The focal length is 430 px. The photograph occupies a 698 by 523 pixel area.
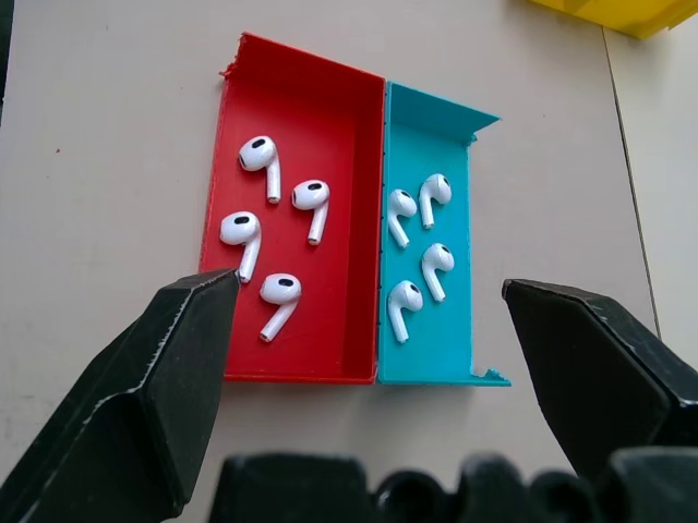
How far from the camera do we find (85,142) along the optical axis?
7.27 inches

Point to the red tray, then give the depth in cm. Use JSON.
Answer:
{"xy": [295, 110], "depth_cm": 22.5}

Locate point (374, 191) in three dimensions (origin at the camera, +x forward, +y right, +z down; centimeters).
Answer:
(20.5, 1.5, -3.3)

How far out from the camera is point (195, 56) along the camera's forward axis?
0.696ft

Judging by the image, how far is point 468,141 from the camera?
26.5 centimetres

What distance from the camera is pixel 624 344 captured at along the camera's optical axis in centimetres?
6.6

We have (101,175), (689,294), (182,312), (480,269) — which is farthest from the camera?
(689,294)

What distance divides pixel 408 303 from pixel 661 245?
0.784 feet

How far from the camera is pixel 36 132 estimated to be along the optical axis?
178mm

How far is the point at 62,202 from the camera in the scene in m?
0.176

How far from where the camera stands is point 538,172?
0.290 meters

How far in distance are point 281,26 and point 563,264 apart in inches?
8.88

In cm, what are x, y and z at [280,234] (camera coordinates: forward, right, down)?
(20.7, -2.9, -1.2)

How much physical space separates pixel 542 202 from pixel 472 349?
117 millimetres

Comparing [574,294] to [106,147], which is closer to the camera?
[574,294]

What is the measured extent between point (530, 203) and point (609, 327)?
9.12 inches

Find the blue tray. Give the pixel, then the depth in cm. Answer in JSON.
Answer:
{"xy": [458, 130], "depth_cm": 25.6}

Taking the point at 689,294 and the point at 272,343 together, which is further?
the point at 689,294

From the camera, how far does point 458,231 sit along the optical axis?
25.1 cm
